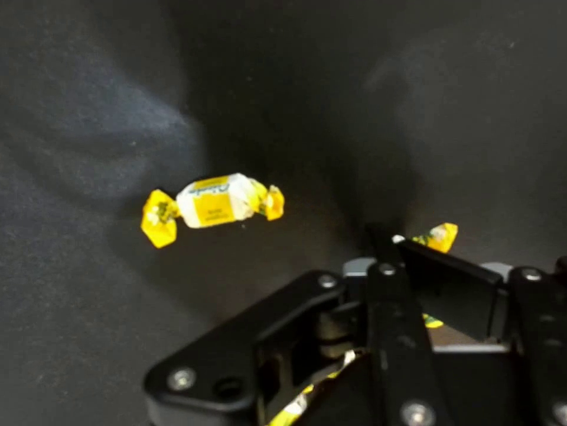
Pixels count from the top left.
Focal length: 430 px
What is the true 3D distance from the spot at pixel (399, 42) to the spot at pixel (396, 21)? Tell me briefly.
Roughly 0.7 cm.

Looking at this photo, is the spot at pixel (499, 229) or the spot at pixel (399, 42) farther from where the picture was taken? Answer in a sentence.
The spot at pixel (499, 229), it's more distant.

the spot at pixel (396, 21) further than 28 cm from cam
Write 1 for yes and 0 for no.
0

distance camera the spot at pixel (110, 134)
Tell me briefly.
Roughly 15.7 cm.

Quick check: how far is the spot at pixel (501, 110) from the spot at pixel (0, 23)? Answer in a sentence.
My estimate is 17.9 cm.

Which one is closer up, the spot at pixel (501, 110) or the spot at pixel (0, 23)? Answer in a sentence.
The spot at pixel (0, 23) is nearer the lens.

Estimate the camera's range to the spot at pixel (24, 342). Answer in a sentence.
The depth is 18.2 cm.

